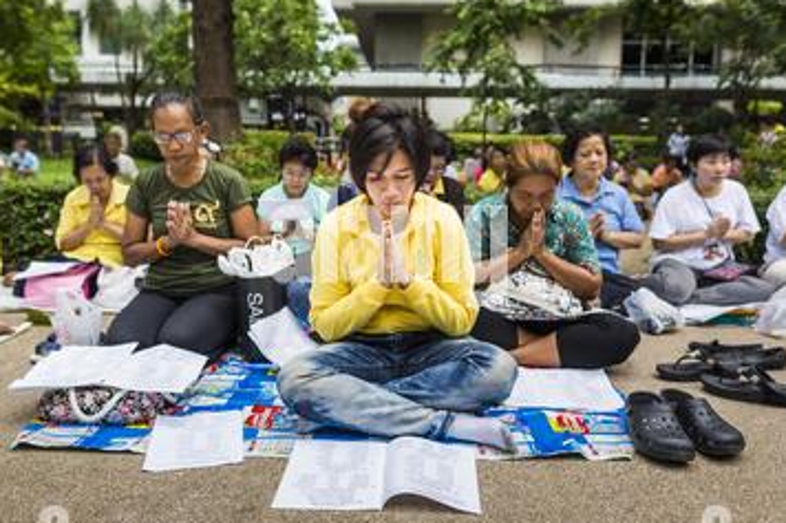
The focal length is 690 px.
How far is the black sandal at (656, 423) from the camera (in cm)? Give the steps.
Endpoints: (633, 391), (678, 466)
Actual size ~ 37.8 cm
Size in pixels = sqrt((678 - 633)**2 + (466 - 391)**2) = 87 px
Distance = focal length * actual size / size in pixels = 690 * 37.8 / 87 = 299.8 cm
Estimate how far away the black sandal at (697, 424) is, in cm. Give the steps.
Endpoints: (662, 389), (736, 457)
Actual size ~ 44.0 cm
Size in pixels = sqrt((736 - 662)**2 + (457 - 389)**2) = 100 px
Distance = focal length * actual size / size in pixels = 690 * 44.0 / 100 = 303.6 cm
